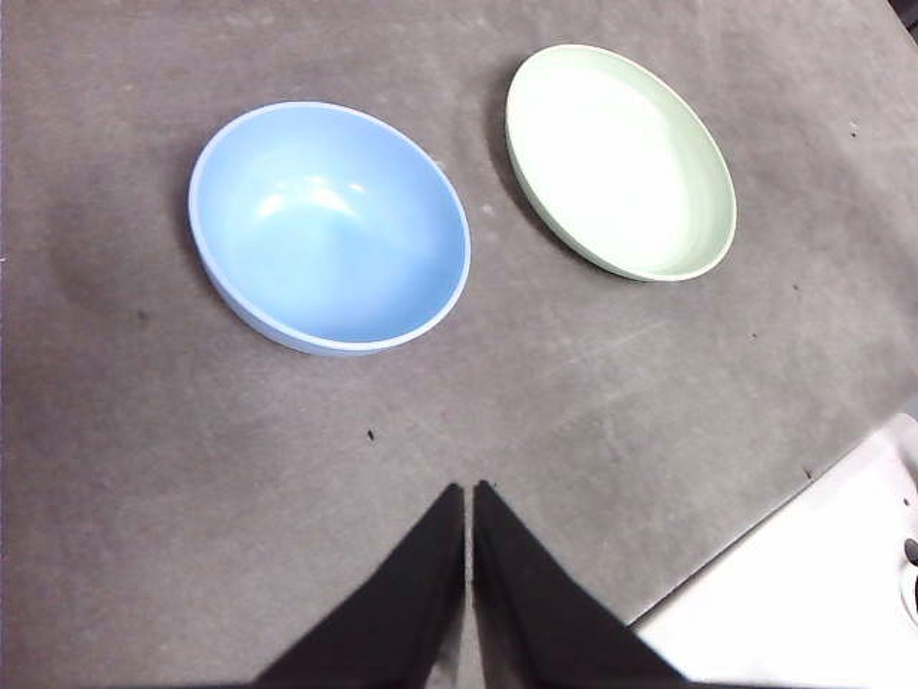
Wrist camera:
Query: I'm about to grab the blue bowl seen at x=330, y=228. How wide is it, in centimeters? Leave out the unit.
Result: 13.6
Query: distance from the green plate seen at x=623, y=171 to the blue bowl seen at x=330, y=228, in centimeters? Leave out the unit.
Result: 25.0
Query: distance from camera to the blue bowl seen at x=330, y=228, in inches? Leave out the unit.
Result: 14.2
